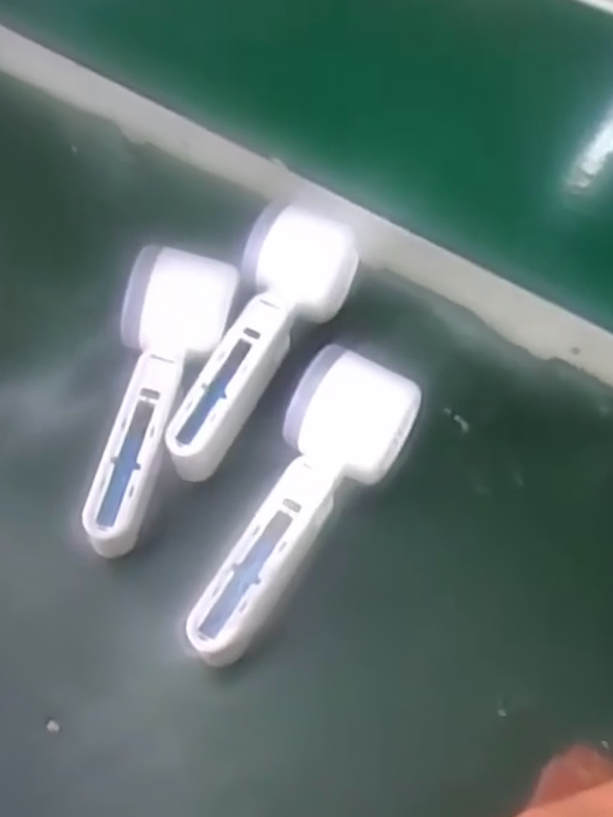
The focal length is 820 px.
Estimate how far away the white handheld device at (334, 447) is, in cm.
39.5
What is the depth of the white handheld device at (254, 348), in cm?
44.0
